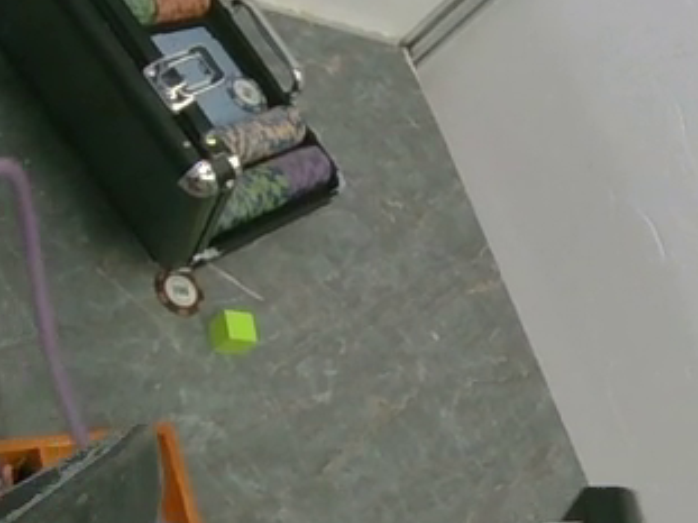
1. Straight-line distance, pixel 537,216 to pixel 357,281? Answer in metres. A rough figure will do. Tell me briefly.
The Euclidean distance from pixel 537,216 to pixel 357,281 measures 0.28 m.
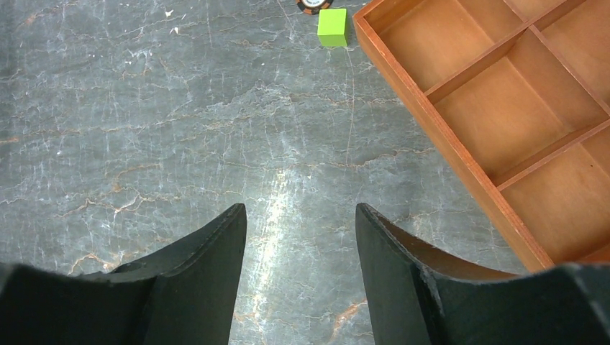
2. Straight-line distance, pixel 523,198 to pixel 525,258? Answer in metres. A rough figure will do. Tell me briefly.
The Euclidean distance from pixel 523,198 to pixel 525,258 measures 0.05 m.
